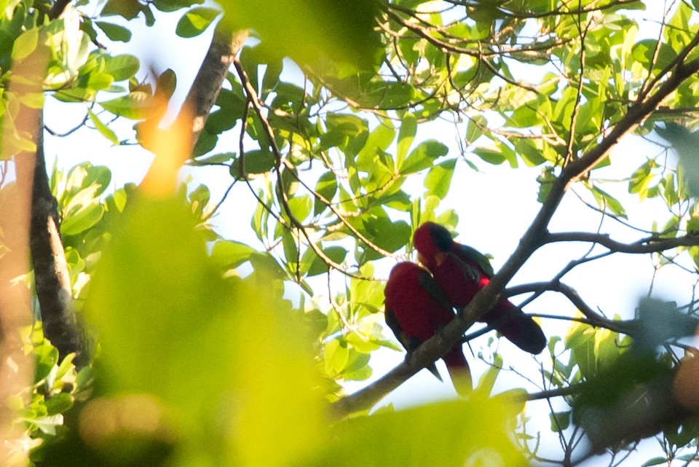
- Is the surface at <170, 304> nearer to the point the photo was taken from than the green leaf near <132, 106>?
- yes
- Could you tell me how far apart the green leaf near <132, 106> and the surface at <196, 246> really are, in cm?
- My estimate is 65 cm.
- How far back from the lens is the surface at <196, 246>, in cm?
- I'd estimate 125 cm.
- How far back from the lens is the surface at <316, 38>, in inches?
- About 49 in.
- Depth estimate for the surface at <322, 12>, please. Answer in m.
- Its depth is about 1.24 m.
